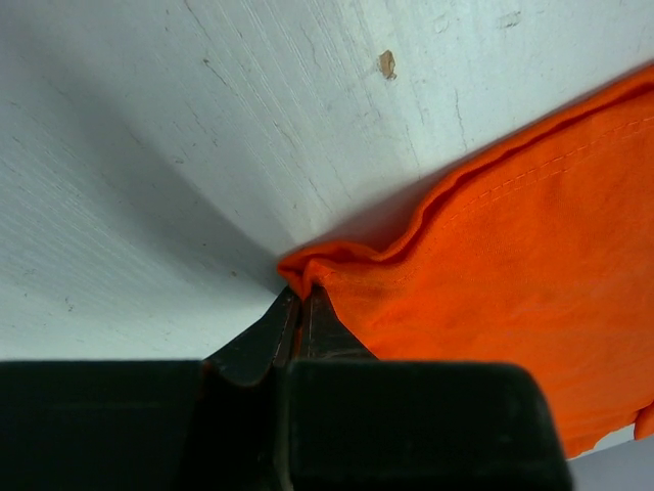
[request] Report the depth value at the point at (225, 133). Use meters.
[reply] The depth is 0.094 m.
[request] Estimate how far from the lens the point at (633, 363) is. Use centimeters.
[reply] Its depth is about 30.0 cm.
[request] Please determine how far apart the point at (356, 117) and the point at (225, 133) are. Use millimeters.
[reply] Close to 32 mm.
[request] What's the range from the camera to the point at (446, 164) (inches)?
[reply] Its depth is about 4.6 in.
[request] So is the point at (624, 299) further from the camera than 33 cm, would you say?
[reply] no
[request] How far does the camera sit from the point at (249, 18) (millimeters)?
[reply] The camera is 77 mm from the point at (249, 18).
